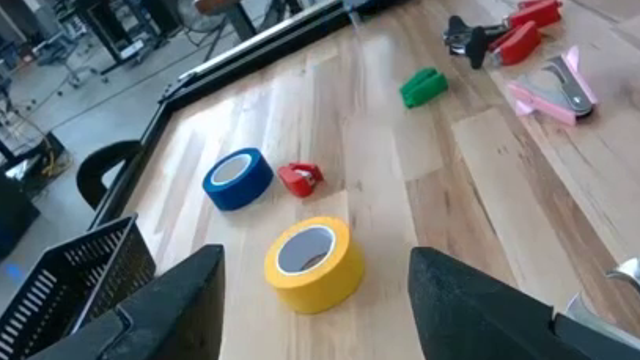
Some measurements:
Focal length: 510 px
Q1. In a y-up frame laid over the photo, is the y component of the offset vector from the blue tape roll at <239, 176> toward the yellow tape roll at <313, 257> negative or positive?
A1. negative

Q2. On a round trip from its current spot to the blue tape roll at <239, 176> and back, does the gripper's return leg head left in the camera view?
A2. no

